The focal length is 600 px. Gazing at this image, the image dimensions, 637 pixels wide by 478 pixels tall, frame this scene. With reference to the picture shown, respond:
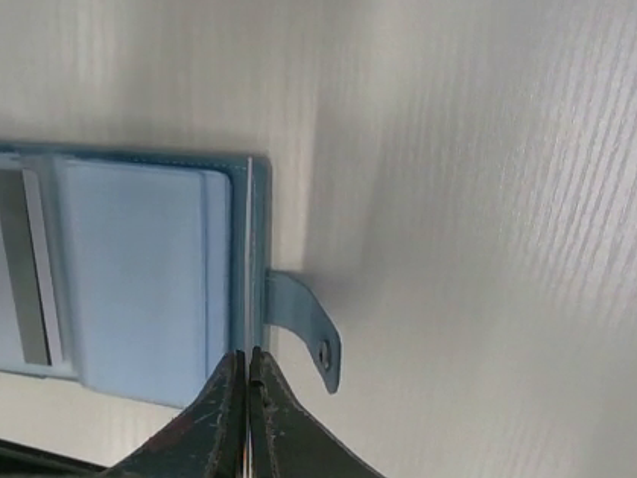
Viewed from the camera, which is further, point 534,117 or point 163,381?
point 163,381

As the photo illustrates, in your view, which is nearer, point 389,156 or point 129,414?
point 389,156

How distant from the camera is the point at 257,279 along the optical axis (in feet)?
0.717

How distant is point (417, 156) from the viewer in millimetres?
197

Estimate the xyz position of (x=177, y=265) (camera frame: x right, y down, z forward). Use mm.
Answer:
(-52, 10, 217)

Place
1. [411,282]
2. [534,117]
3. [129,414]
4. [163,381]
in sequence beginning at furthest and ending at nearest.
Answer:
[129,414], [163,381], [411,282], [534,117]

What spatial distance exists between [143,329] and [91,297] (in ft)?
0.081

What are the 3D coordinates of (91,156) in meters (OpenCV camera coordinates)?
(-0.085, -0.031, 0.219)

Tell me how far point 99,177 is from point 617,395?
0.197m

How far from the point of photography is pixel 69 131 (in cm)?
21.8

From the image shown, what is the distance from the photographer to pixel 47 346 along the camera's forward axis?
0.241 m

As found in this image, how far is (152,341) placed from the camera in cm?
22.8

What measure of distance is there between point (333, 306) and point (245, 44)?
0.312 ft

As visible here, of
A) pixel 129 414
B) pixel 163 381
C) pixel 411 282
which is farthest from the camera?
pixel 129 414

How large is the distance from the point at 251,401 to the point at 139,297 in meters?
0.132

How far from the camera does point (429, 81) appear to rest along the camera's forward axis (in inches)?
7.48

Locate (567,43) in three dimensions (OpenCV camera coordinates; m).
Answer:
(0.071, -0.055, 0.180)

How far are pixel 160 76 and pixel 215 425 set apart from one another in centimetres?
14.7

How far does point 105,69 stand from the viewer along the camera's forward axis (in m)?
0.208

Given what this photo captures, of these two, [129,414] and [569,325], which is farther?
[129,414]

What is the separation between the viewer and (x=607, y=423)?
8.37 inches

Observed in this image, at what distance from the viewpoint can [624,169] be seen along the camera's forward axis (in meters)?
0.188

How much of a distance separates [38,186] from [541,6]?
0.589 ft
